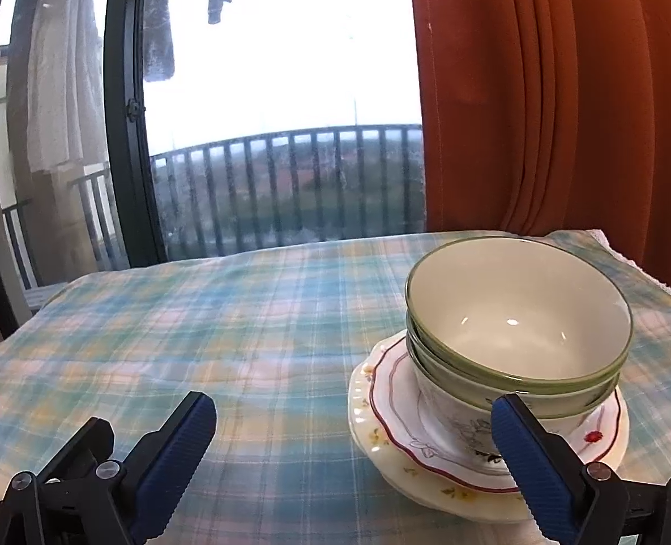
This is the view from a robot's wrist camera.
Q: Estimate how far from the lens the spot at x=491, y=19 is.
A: 17.9 inches
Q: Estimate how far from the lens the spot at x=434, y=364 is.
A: 5.6 inches
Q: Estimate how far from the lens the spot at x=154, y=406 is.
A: 10.9 inches
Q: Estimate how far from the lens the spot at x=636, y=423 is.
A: 7.6 inches
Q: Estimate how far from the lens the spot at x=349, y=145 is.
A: 29.7 inches
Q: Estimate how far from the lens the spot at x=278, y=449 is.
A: 9.2 inches
